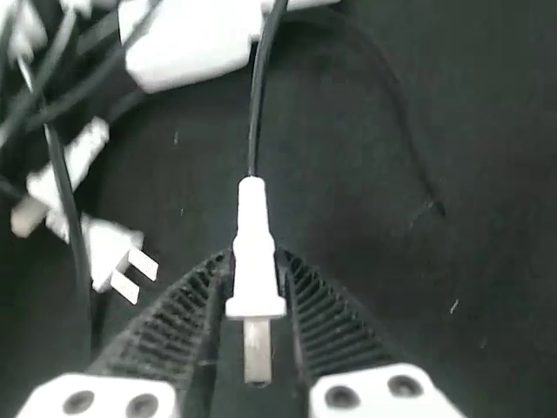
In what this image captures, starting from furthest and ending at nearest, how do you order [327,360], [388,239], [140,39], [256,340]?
[388,239]
[140,39]
[256,340]
[327,360]

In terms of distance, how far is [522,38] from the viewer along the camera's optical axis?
187 millimetres

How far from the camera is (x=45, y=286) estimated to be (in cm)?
15.8

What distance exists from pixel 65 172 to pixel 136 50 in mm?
54

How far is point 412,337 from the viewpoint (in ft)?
0.572

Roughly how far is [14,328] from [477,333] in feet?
0.644

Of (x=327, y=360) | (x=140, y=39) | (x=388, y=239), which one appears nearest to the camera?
(x=327, y=360)

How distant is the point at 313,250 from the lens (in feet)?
0.560

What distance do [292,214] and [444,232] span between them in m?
0.069

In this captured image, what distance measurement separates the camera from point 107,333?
160 millimetres

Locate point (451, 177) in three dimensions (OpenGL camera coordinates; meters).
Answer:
(0.074, 0.015, -0.179)

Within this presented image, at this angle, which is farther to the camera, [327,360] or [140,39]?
[140,39]

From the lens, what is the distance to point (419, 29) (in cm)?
18.2

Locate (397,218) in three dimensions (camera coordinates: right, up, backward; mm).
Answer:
(49, -4, -175)

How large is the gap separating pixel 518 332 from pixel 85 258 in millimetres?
189

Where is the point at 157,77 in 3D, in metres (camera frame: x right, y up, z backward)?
(-0.053, 0.053, -0.160)

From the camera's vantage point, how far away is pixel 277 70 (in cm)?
17.3

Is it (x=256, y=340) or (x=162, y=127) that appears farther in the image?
(x=162, y=127)

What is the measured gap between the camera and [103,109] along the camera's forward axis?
16.4 centimetres

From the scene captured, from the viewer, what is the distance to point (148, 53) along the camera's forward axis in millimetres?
151

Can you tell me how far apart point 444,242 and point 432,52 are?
0.286 ft

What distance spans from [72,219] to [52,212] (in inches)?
0.50
